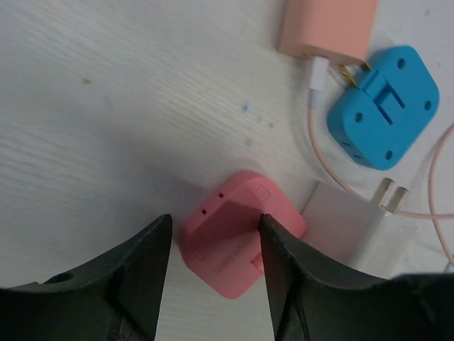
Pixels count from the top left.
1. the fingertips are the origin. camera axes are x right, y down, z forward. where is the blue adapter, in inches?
(3.8, -2.3, 0.5)
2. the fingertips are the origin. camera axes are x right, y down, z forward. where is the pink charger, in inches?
(0.1, 0.4, -0.1)
